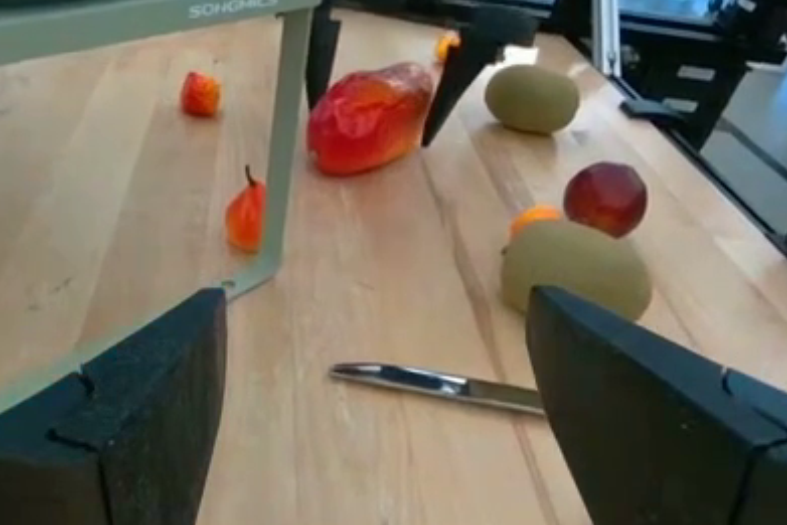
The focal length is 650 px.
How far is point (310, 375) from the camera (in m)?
0.282
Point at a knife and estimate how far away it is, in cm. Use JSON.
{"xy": [459, 389], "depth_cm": 28.3}
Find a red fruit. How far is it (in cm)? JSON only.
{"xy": [606, 198], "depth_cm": 38.0}
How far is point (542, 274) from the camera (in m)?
0.314
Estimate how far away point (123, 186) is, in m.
0.380
